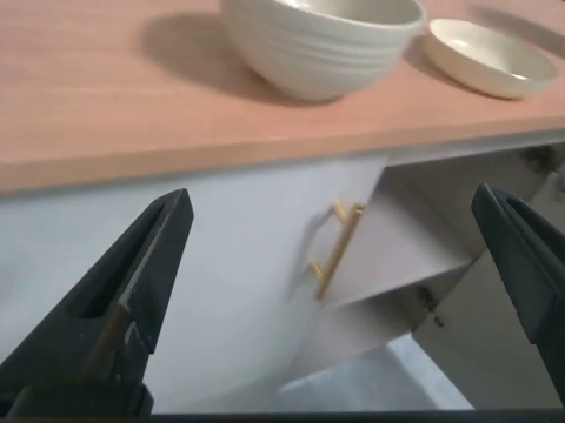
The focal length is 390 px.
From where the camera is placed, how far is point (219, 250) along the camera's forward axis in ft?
1.134

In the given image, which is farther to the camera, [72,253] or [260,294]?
[260,294]

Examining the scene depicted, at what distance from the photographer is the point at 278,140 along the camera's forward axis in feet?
0.858

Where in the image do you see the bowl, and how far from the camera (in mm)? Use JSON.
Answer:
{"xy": [319, 42], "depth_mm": 227}

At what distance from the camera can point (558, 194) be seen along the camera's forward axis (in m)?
0.572

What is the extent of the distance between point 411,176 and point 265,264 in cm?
56.7

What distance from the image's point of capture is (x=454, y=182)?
2.451 feet

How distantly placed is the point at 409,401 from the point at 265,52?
94.5 cm

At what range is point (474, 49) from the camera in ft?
1.458

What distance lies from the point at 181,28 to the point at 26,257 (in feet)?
0.698

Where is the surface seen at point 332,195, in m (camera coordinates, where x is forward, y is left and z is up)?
(0.354, -0.047, 0.015)

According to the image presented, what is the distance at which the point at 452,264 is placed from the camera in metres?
0.720

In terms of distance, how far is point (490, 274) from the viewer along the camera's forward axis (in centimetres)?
70.7

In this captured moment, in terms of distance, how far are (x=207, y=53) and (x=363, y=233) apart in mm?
496

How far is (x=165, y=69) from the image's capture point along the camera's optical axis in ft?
0.922

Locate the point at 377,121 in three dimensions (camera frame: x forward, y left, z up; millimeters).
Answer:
(303, -76, 72)

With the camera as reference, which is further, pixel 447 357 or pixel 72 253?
pixel 447 357

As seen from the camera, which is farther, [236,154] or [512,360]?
[512,360]
